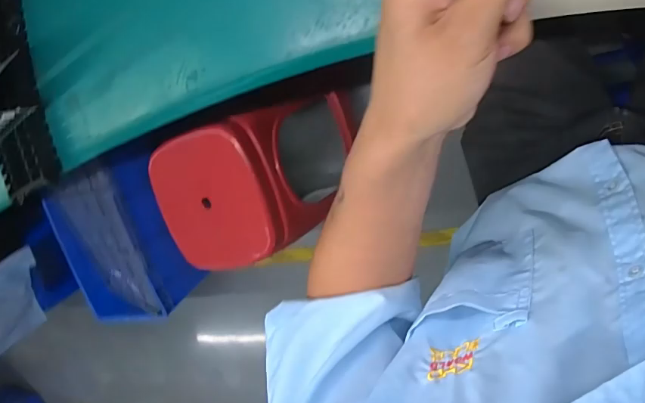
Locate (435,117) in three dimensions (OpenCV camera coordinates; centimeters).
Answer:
(5.2, -4.0, 21.2)

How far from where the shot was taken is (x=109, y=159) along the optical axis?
1040mm

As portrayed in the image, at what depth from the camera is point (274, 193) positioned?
2.664 ft

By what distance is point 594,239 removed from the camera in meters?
0.31

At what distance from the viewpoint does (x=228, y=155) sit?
0.78 meters

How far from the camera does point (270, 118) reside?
2.793 ft

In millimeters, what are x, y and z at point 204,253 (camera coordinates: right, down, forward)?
(-239, 96, 905)

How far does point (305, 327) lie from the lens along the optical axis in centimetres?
35.0

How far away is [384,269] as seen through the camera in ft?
1.13

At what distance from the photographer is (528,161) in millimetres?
473

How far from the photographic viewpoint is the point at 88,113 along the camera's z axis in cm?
46.3

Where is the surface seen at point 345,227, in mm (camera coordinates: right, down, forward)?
(15, 17, 309)
